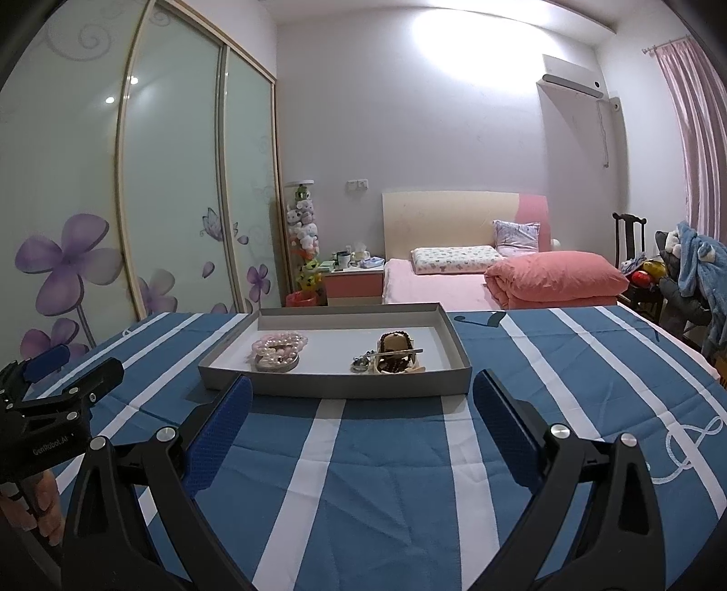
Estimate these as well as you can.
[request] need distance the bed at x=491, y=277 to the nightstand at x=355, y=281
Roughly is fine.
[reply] About 100 cm apart.
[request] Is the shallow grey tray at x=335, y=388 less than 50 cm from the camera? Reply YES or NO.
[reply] YES
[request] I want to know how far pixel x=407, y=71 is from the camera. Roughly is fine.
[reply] Roughly 185 cm from the viewpoint.
